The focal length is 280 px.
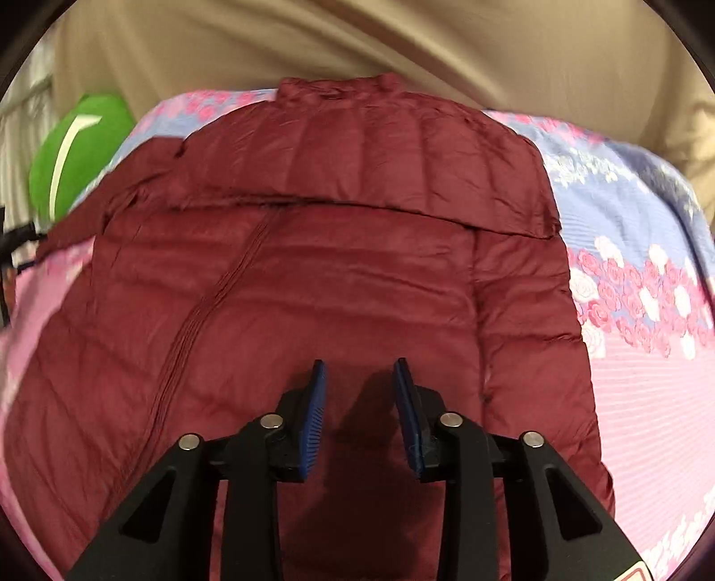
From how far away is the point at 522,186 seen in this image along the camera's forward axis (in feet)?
0.69

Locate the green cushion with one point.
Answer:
[75, 151]

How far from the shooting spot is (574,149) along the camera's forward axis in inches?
10.77

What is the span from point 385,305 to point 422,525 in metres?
0.12

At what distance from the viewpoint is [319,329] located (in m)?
0.15

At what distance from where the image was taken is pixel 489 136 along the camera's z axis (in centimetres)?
23.8

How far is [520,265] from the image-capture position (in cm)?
17.6

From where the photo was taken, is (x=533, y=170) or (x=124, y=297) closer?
(x=124, y=297)

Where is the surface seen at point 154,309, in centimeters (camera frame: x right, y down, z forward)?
(-14.9, 0.6, 16.1)

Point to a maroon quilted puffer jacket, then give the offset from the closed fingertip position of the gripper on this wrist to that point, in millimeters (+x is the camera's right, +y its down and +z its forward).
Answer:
[312,277], offset (-31, -51, 44)

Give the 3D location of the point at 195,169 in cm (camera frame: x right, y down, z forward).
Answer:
(-20.4, -16.4, 27.3)

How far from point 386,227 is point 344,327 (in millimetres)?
89

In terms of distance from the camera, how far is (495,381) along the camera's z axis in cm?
12.9

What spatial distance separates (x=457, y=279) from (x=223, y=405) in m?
0.16

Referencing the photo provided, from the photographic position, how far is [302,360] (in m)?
0.14

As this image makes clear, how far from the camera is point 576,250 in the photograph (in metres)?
0.21

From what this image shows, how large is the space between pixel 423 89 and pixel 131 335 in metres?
0.48

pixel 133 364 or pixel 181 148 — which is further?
pixel 181 148

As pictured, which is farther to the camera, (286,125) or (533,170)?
(286,125)

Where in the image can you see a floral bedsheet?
[647, 366]
